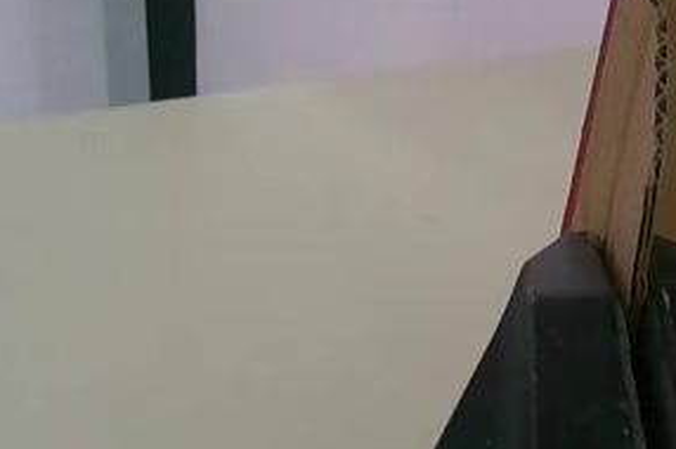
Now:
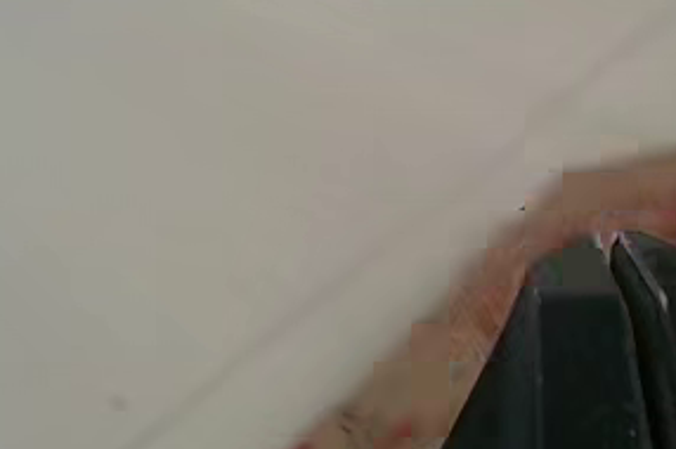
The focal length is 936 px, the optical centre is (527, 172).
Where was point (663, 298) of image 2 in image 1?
on the gripper
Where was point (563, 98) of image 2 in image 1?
out of view
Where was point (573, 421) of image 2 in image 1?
on the gripper
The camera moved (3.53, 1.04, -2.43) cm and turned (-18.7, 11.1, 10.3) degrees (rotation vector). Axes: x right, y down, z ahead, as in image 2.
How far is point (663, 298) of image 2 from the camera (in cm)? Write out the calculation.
In image 1: it moves with the camera, so can't triangulate
Depth ≈ 7.6 cm
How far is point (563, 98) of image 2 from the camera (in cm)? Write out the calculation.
In image 1: out of view, so can't triangulate
Depth ≈ 42.3 cm
